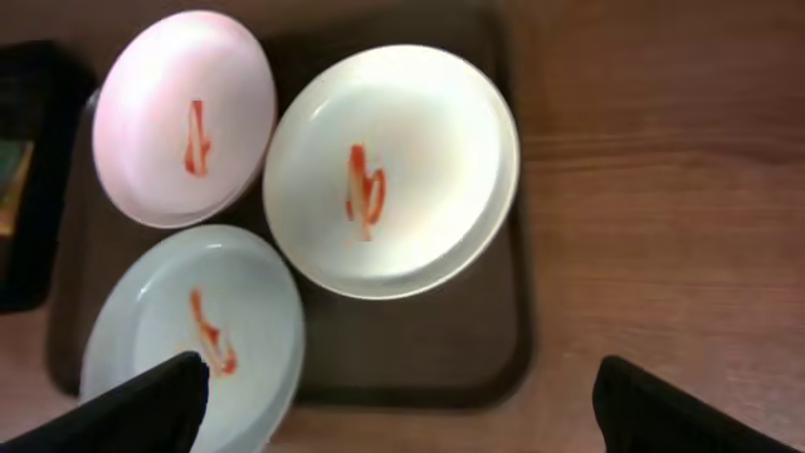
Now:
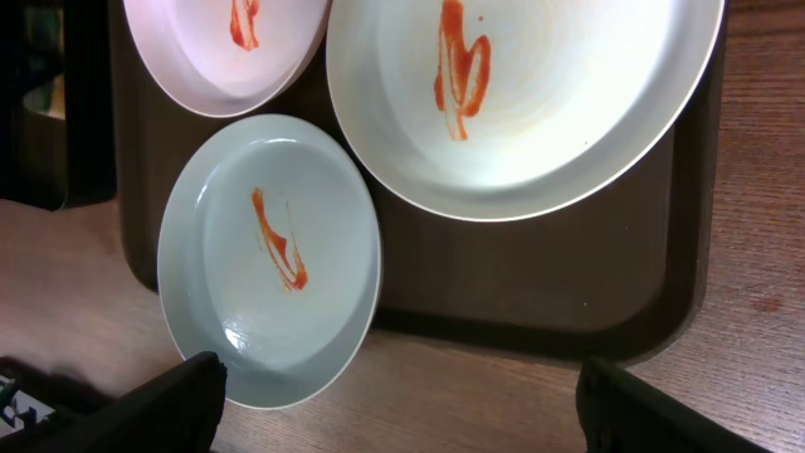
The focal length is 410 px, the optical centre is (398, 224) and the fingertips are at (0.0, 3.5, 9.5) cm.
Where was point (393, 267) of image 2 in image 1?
[314, 350]
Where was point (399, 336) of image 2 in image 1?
[317, 408]
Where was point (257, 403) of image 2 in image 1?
out of view
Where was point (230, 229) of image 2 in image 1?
[166, 322]
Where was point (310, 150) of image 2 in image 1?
[247, 254]
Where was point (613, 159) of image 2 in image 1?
[470, 249]
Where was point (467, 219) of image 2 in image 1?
[372, 298]
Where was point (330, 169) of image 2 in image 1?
[263, 269]
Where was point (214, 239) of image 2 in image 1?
[148, 332]
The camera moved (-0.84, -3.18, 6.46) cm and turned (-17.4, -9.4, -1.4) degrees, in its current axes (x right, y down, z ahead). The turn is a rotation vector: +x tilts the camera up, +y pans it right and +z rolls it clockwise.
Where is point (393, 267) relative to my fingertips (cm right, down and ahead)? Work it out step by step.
Same point in image 1: (314, 350)
Lens distortion: small
Corrected for the turn = (314, 350) rotated by (17.4, 9.4, 1.4) degrees = (384, 219)
Shift in y = 219 - 267 = -48 px
Pixels from centre = 219 - 224 = -5 px
Depth = (focal length · move down - pixels from centre · move ahead) / shift = (410 · (-3.18) - (-5) · 6.46) / (-48) = (-1303.8 - (-32.3)) / (-48) = -1271.5 / (-48) = 26.5 cm
Right of the camera = (x - centre x) · depth / focal length = (393 - 398) · 26.5 / 410 = -0.3 cm
Down from the camera = (y - centre y) · depth / focal length = (267 - 224) · 26.5 / 410 = 2.8 cm
From the fingertips = (right, down, depth) - fingertips = (-0.3, 2.8, 26.5) - (0.0, 3.5, 9.5) = (-0.3, -0.7, 17.0) cm
Between the fingers? no
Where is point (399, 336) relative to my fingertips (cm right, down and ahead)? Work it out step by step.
Same point in image 1: (317, 408)
Lens distortion: small
Corrected for the turn = (317, 408) rotated by (17.4, 9.4, 1.4) degrees = (387, 270)
Shift in y = 270 - 336 = -66 px
Pixels from centre = 270 - 224 = 46 px
Depth = (focal length · move down - pixels from centre · move ahead) / shift = (410 · (-3.18) - 46 · 6.46) / (-66) = (-1303.8 - 297.16) / (-66) = -1600.96 / (-66) = 24.3 cm
Right of the camera = (x - centre x) · depth / focal length = (399 - 398) · 24.3 / 410 = 0.1 cm
Down from the camera = (y - centre y) · depth / focal length = (336 - 224) · 24.3 / 410 = 6.6 cm
From the fingertips = (right, down, depth) - fingertips = (0.1, 6.6, 24.3) - (0.0, 3.5, 9.5) = (0.1, 3.1, 14.8) cm
Between the fingers? no
